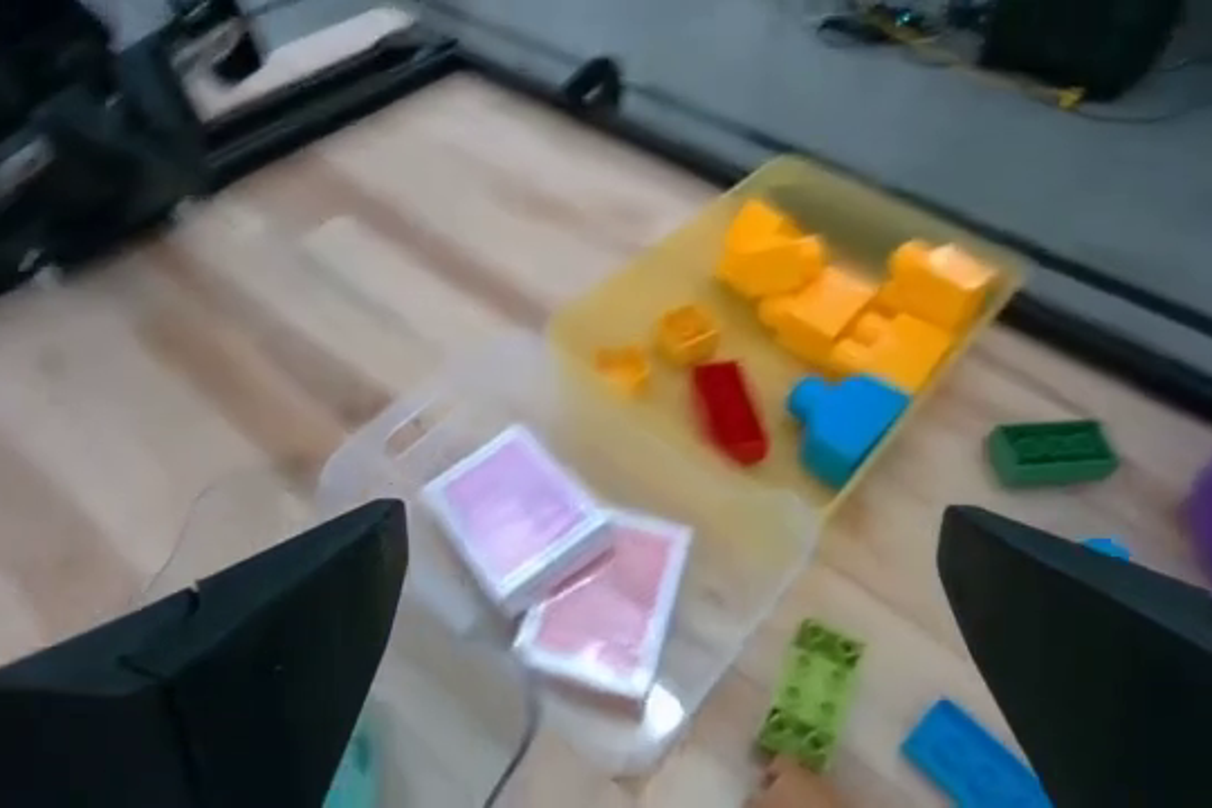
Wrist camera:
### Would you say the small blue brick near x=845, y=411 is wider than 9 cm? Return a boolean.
False

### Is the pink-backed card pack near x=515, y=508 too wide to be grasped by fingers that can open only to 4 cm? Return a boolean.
True

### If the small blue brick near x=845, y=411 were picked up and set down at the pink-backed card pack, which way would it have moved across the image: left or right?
Left

